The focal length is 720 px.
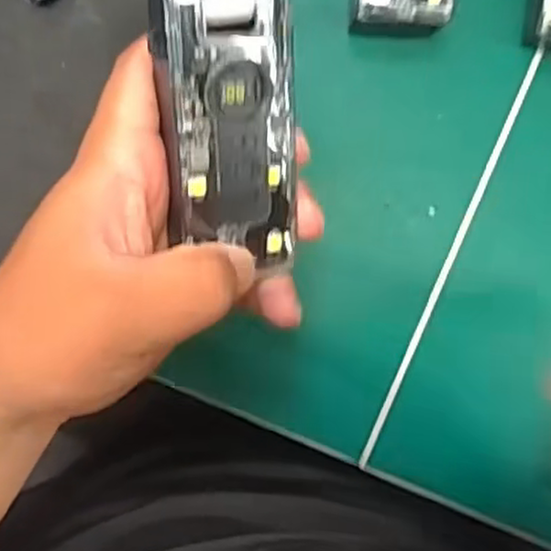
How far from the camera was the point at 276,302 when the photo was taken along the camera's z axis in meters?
0.257

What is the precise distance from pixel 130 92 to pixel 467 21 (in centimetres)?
19.5

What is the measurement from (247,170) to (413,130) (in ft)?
0.475

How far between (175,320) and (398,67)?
20.7cm

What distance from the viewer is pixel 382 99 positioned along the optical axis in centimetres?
36.2

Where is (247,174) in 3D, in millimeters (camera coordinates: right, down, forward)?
(-11, -34, 246)

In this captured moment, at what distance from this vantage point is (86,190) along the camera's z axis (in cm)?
23.1

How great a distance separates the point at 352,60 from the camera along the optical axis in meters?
0.361

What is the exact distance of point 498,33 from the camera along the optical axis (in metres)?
0.363

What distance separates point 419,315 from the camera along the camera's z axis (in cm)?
36.5

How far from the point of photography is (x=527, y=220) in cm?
36.7

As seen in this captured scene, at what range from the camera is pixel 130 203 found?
0.764 feet

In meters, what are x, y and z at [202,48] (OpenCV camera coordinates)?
(-0.025, -0.074, 0.233)

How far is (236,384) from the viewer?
1.182 ft

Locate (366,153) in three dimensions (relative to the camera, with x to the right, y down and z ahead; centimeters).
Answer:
(4.3, -6.0, 36.1)
